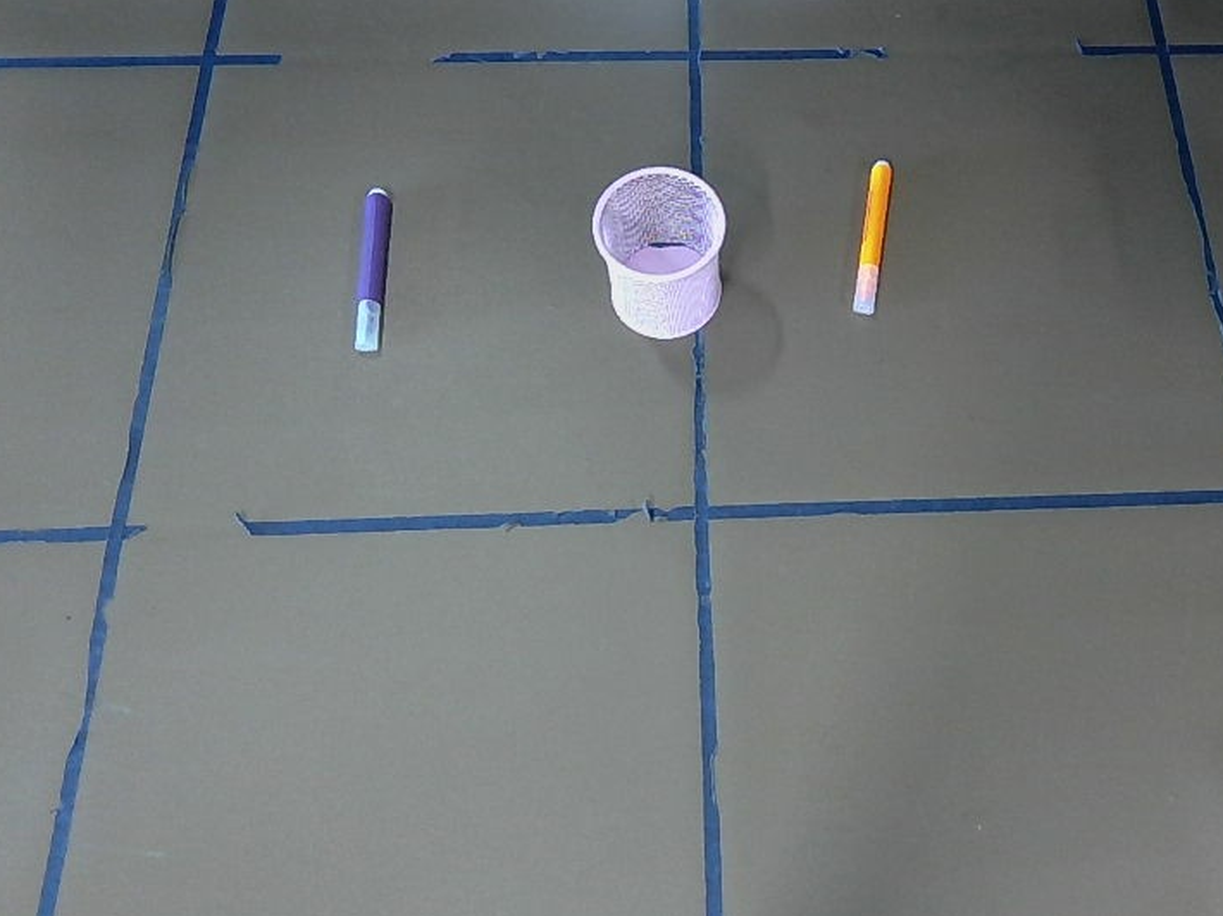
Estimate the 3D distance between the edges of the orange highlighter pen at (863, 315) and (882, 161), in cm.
13.1
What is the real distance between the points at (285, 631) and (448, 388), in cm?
19.8
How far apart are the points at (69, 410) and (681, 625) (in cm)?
46.2
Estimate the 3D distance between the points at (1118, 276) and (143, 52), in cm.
80.7
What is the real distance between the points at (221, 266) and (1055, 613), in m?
0.663
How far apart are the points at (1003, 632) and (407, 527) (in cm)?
41.6
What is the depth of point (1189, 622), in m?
0.819
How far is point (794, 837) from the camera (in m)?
0.753
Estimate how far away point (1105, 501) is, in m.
0.851
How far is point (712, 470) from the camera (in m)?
0.847
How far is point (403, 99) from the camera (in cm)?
96.5
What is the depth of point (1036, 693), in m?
0.793
